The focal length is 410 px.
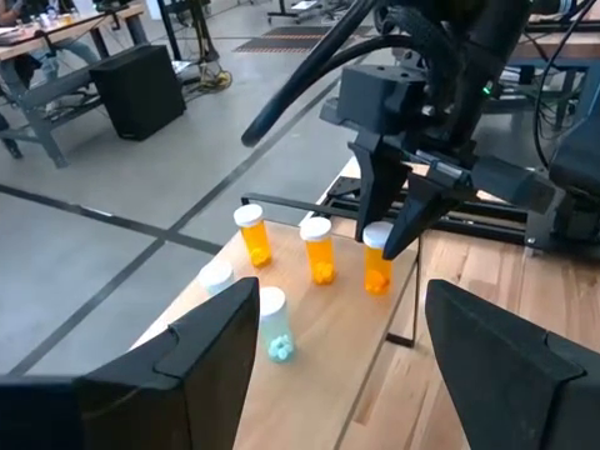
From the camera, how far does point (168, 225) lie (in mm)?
2273

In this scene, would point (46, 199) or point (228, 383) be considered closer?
point (228, 383)

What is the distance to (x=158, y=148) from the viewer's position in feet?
10.269

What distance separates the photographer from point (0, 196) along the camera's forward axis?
9.397 ft

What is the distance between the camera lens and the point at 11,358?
1675 millimetres

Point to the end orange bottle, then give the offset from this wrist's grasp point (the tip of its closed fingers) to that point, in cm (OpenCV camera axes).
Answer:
(376, 261), offset (4.8, 1.0, 21.7)

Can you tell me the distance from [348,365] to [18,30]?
3632 mm

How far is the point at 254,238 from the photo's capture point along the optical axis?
1.262 ft

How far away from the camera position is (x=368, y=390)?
0.438 metres

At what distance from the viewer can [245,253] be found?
0.423 meters

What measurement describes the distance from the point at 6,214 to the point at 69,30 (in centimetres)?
139.8

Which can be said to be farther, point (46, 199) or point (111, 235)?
point (46, 199)

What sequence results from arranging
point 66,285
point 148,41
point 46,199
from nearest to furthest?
point 66,285 → point 46,199 → point 148,41

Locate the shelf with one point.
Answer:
(336, 328)

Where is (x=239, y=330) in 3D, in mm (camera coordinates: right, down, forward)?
(-12, 21, 83)

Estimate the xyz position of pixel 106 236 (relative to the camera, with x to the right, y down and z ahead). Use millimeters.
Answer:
(-1076, 67, 2286)

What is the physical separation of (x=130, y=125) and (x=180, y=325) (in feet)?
11.328

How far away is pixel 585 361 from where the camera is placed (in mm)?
63

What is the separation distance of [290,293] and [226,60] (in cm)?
483.4
